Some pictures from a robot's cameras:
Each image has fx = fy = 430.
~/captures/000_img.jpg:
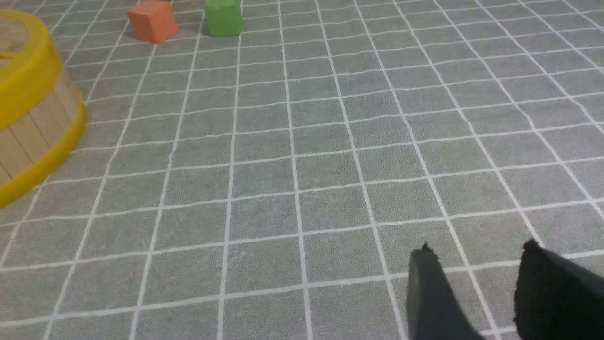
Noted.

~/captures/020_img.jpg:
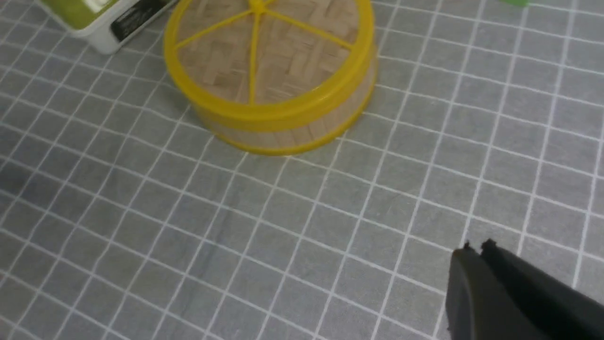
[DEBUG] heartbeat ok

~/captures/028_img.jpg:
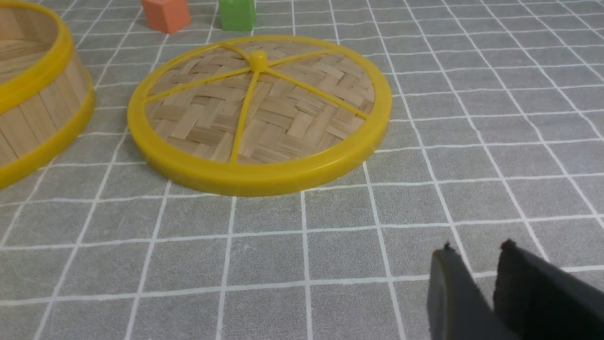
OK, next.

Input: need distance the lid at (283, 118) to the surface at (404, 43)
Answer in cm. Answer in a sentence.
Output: Between the lid at (283, 118) and the surface at (404, 43), the distance is 21.3 centimeters.
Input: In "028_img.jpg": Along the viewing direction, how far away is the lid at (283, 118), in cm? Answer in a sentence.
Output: The range from the camera to the lid at (283, 118) is 32.2 centimeters.
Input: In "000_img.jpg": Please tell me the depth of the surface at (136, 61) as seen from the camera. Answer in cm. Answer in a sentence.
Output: The distance from the camera to the surface at (136, 61) is 47.3 centimeters.
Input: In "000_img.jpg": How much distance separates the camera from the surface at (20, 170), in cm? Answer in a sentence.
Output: The depth of the surface at (20, 170) is 31.9 centimeters.
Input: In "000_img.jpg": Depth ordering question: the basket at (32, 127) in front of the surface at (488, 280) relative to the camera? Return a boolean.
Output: False
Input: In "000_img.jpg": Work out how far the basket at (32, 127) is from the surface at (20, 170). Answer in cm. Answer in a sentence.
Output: Between the basket at (32, 127) and the surface at (20, 170), the distance is 3.3 centimeters.
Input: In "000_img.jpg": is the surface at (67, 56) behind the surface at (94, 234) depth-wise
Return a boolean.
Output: True
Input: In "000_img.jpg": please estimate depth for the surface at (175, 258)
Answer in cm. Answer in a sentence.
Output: Seen from the camera, the surface at (175, 258) lies at a depth of 26.9 centimeters.
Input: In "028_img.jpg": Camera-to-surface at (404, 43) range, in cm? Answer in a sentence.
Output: The depth of the surface at (404, 43) is 46.4 centimeters.
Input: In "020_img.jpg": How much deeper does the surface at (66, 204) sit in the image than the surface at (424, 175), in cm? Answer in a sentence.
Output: Along the optical axis, the surface at (66, 204) is offset behind the surface at (424, 175) by 6.7 centimeters.
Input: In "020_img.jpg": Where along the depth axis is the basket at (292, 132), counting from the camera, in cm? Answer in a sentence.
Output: Looking through the camera, the basket at (292, 132) is about 43.7 centimeters away.
